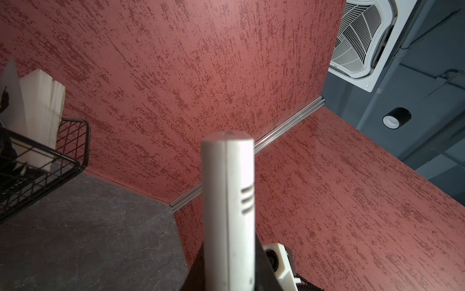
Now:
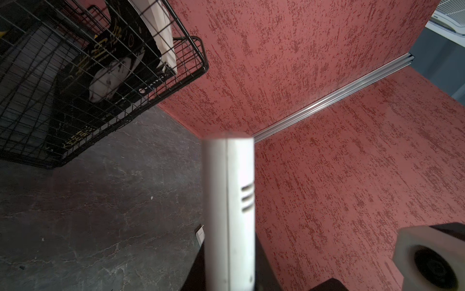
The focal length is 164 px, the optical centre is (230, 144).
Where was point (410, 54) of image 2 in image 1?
[322, 97]
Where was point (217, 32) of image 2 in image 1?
[146, 91]
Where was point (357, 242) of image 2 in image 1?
[317, 277]
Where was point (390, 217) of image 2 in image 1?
[337, 243]
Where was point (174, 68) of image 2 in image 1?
[44, 166]
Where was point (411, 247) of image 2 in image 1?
moved
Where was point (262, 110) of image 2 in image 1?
hidden
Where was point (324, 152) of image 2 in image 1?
[273, 187]
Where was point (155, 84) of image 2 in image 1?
[14, 188]
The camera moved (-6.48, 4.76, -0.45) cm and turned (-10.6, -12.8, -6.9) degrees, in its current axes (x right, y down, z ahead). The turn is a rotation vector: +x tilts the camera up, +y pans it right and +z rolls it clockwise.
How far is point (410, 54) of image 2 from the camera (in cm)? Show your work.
Match in image 1: (322, 97)
Lens distortion: small, but non-square pixels can throw off triangulation
Depth by eye ~ 69.1 cm
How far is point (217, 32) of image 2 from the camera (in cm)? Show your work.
Match in image 1: (146, 91)
Lens distortion: small, but non-square pixels can throw off triangulation
Depth by eye ~ 41.9 cm
